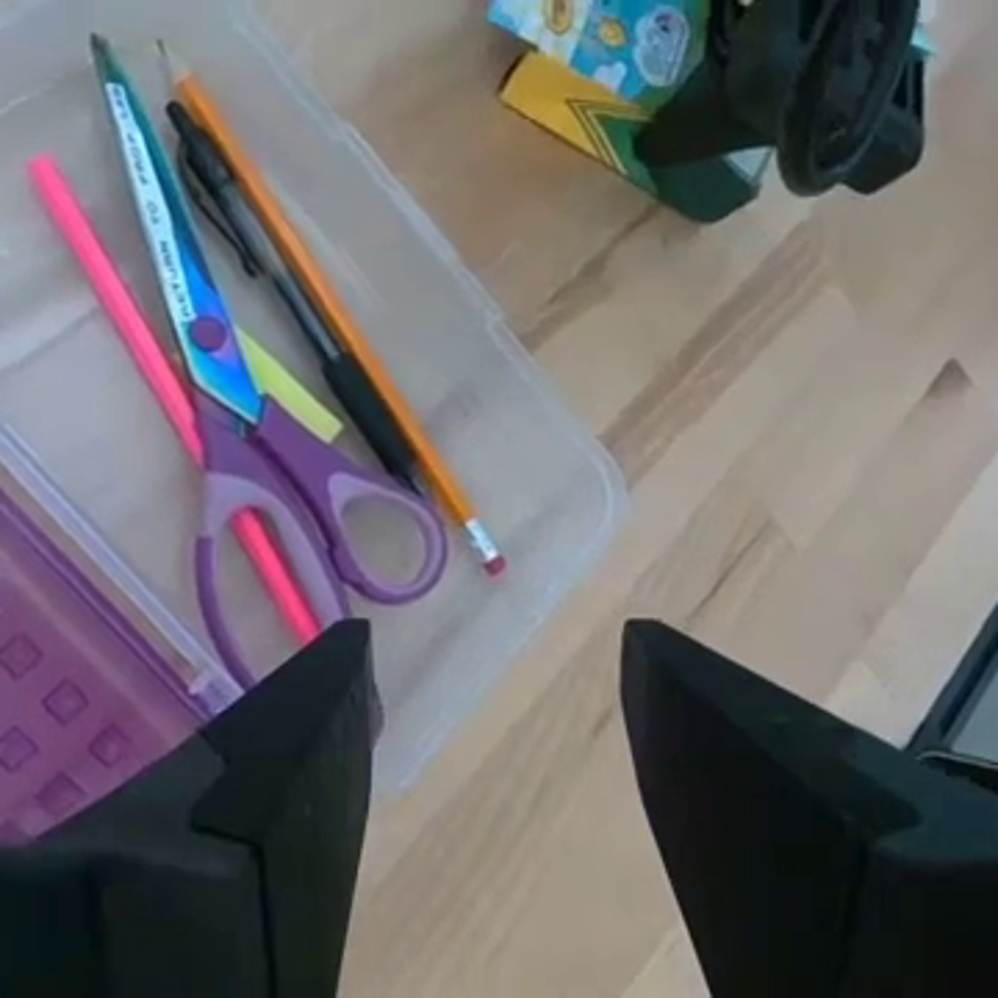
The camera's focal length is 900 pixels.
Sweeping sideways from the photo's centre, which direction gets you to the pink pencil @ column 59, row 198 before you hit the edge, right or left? Left.
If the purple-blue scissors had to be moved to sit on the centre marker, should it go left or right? Right.
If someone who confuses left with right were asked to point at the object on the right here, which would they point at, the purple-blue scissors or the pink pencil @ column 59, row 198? The pink pencil.
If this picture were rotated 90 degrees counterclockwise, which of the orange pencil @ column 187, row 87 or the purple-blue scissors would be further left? The orange pencil.
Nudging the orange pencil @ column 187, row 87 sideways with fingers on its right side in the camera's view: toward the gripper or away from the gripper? Away from the gripper.
